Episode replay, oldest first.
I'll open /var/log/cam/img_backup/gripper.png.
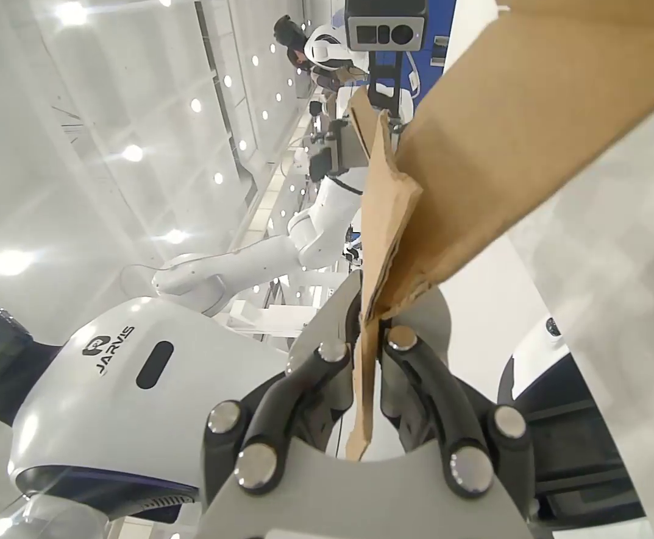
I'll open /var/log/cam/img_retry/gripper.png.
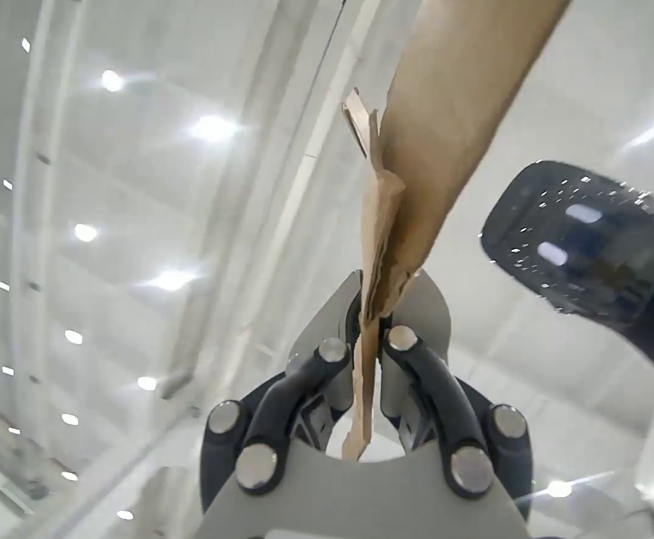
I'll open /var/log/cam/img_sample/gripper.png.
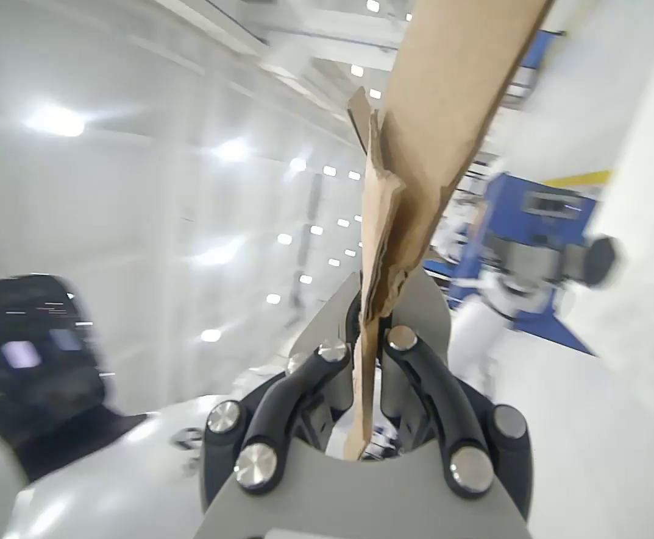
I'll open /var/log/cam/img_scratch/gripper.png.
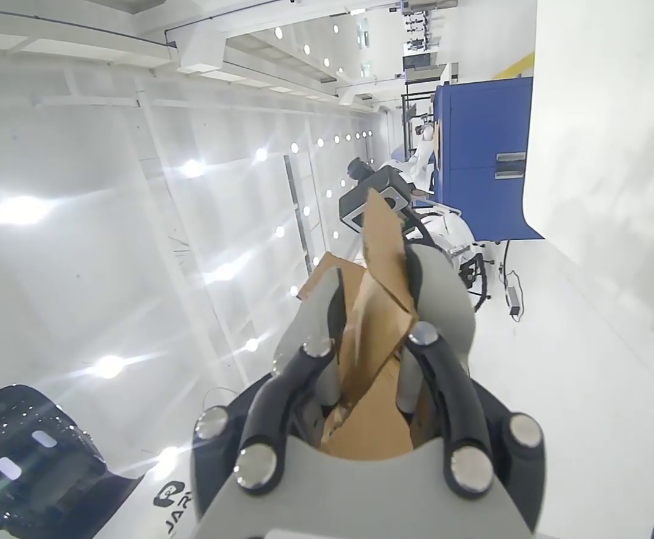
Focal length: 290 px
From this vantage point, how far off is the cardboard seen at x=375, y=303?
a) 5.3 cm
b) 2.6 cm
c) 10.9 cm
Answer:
c
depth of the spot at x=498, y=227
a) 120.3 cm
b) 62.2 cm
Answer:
a
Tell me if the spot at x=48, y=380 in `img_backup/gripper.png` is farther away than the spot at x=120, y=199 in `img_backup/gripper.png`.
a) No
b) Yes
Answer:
a
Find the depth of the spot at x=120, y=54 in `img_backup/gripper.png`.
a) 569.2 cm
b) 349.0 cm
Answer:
b
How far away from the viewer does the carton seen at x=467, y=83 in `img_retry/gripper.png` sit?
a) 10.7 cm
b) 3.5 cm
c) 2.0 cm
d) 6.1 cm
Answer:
d
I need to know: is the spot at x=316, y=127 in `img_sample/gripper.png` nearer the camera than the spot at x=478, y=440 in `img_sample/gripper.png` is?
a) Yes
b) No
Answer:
b
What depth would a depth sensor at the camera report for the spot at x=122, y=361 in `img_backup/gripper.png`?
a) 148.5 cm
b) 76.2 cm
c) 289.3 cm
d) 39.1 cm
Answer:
d
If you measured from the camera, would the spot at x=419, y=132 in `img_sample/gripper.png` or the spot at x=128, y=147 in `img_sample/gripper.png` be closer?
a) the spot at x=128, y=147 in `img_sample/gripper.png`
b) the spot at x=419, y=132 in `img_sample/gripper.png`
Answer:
b
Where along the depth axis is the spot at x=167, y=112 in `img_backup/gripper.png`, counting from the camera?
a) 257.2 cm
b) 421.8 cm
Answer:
b
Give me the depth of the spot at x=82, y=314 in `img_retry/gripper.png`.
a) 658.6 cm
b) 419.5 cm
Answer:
b
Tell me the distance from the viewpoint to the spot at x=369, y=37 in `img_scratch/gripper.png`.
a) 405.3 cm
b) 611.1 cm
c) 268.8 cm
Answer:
b
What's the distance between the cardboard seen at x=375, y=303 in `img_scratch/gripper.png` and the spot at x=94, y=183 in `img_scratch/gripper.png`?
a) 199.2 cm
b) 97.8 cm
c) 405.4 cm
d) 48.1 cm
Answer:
c
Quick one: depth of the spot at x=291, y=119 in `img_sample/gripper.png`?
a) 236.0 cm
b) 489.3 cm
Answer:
b
